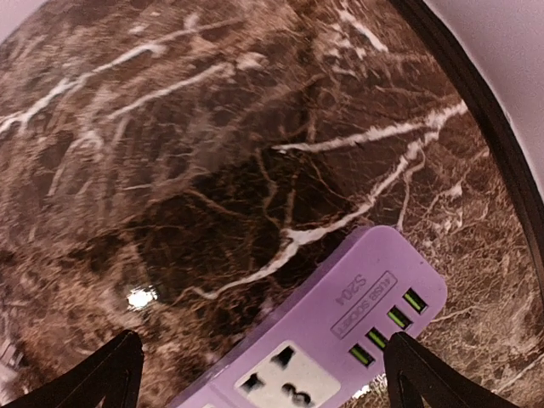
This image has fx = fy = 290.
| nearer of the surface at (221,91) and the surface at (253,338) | the surface at (253,338) |
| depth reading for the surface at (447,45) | 0.15 m |
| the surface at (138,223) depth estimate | 0.15 m |
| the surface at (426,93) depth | 0.14 m |
